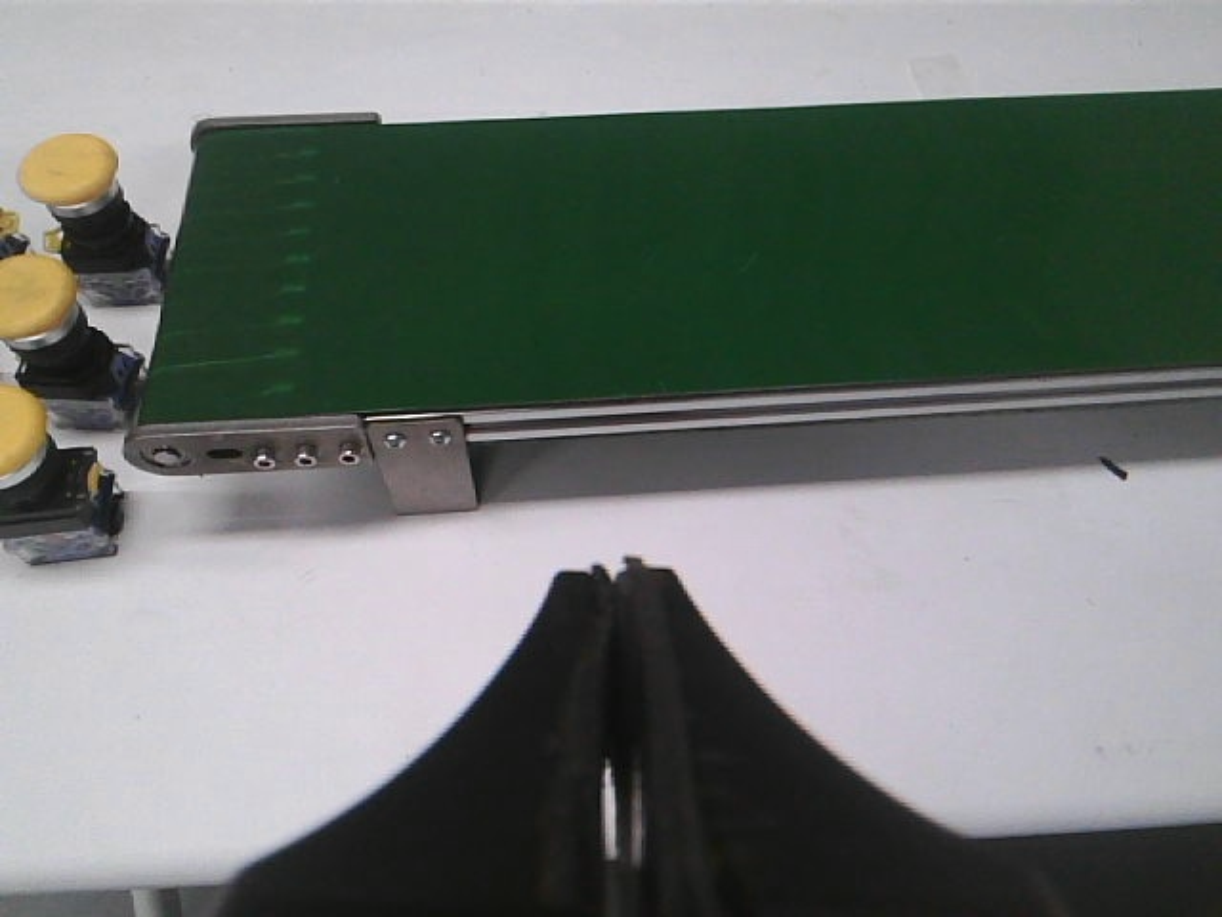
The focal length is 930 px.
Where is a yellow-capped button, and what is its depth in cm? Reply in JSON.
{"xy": [69, 170], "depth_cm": 37.7}
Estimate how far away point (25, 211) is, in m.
0.466
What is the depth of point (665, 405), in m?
0.335
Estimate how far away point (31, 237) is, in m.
0.456
